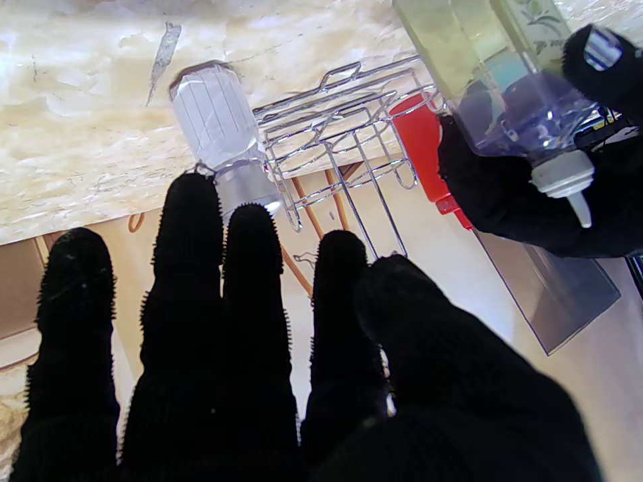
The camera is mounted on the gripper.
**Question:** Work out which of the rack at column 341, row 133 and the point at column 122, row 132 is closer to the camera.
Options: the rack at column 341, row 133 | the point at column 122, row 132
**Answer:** the point at column 122, row 132

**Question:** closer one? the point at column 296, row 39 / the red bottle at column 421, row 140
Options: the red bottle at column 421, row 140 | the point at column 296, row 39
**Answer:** the point at column 296, row 39

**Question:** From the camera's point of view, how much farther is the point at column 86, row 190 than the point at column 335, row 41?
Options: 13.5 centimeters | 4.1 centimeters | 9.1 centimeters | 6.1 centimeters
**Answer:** 4.1 centimeters

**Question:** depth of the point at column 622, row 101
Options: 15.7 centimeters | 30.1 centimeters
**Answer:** 15.7 centimeters

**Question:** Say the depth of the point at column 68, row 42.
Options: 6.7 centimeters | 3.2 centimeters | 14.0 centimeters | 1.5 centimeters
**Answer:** 14.0 centimeters

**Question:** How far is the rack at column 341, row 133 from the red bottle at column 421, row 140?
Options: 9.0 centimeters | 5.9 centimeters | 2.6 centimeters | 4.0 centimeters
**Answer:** 9.0 centimeters

